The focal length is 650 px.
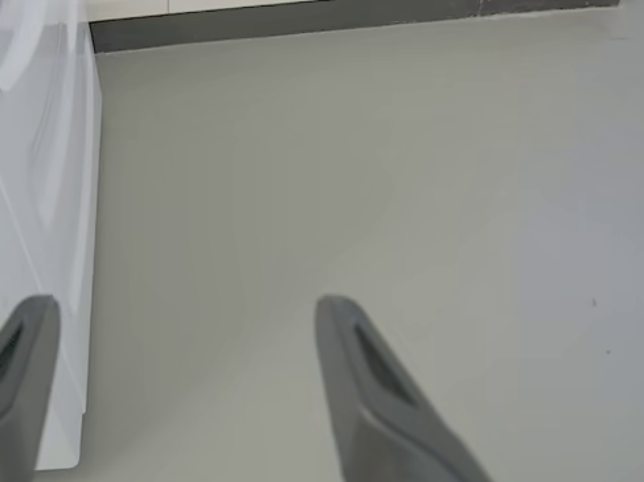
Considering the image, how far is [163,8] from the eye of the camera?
825mm

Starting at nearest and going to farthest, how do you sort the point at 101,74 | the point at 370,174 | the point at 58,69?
the point at 58,69
the point at 370,174
the point at 101,74

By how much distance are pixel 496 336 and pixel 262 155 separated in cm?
30.8

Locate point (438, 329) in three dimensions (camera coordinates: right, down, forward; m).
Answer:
(0.094, 0.074, 0.577)

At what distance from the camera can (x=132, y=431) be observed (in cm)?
48.7

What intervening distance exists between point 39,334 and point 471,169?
66.0cm

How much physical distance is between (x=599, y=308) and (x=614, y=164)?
0.649 feet

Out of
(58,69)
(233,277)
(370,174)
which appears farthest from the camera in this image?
(370,174)

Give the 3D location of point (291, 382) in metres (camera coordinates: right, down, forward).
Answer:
(-0.025, 0.114, 0.531)

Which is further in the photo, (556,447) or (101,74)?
(101,74)

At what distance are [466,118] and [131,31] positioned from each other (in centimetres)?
43.0

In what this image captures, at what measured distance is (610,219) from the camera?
0.679 meters

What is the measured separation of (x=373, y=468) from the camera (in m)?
0.088

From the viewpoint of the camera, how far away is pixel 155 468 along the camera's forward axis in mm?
468

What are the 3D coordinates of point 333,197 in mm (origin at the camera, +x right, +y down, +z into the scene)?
(10, -44, 681)

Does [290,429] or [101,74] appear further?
[101,74]

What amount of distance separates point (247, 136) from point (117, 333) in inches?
11.51

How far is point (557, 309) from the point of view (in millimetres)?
601

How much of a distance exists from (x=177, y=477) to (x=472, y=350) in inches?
10.20

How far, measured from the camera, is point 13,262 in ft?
1.020

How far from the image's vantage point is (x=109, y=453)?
47.2 centimetres

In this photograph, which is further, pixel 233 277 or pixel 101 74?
pixel 101 74

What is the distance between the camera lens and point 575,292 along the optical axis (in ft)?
2.017
